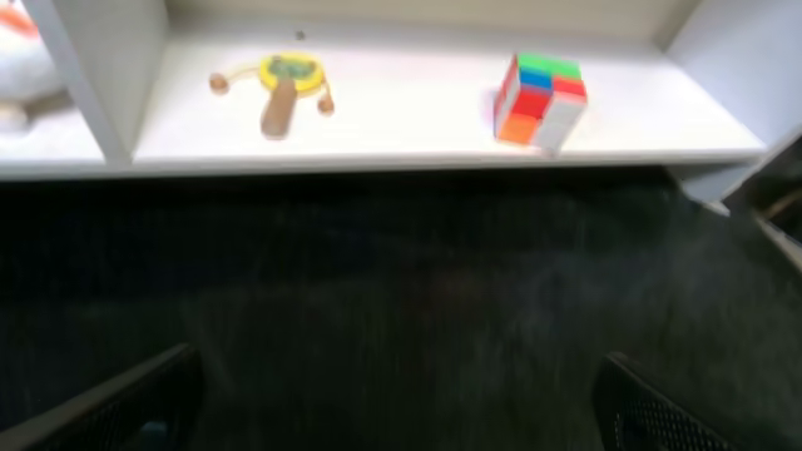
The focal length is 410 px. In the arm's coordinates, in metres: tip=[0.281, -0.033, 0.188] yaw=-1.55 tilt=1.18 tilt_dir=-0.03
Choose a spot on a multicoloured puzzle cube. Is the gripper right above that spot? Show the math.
Multicoloured puzzle cube: pixel (539, 97)
Where the gripper would land: below the picture
Offset right in the picture ≈ 0.096 m
Offset up in the picture ≈ 0.206 m
Picture right, in the arm's axes = (cos(yaw), sin(yaw)) = (cos(-1.55), sin(-1.55)) = (0.021, -1.000)
Picture up, in the arm's axes = (-sin(yaw), cos(yaw)) = (1.000, 0.021)
Move = offset right × picture right + offset up × picture up = 0.096 × (0.021, -1.000) + 0.206 × (1.000, 0.021) = (0.208, -0.092) m
Goal = tip + move = (0.281, -0.033) + (0.208, -0.092) = (0.489, -0.125) m
Distance to move = √(0.208² + (-0.092)²) = 0.227 m
Lined up (within 0.02 m)? 0.227 ≥ 0.02, so no
